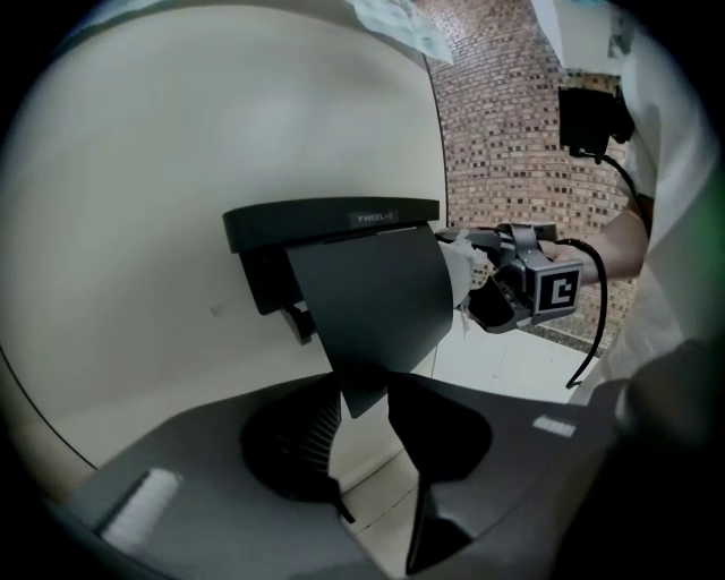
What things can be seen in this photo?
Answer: Dark wall-mounted fixture, two grippers, pale panel, tiled surface, black cable, person's arm, white clothing.
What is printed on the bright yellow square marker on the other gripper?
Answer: The marker is black and white, not yellow; it has a blocky pattern.
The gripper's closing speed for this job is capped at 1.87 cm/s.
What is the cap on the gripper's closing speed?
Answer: 1.87 cm/s
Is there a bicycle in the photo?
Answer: No, there isn't.
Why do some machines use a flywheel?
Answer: A flywheel stores rotational energy and helps keep the machine's speed steady.
the surface at column 344, row 194 further from lens than the black holder at column 330, row 215
Reply YES or NO.
Answer: YES
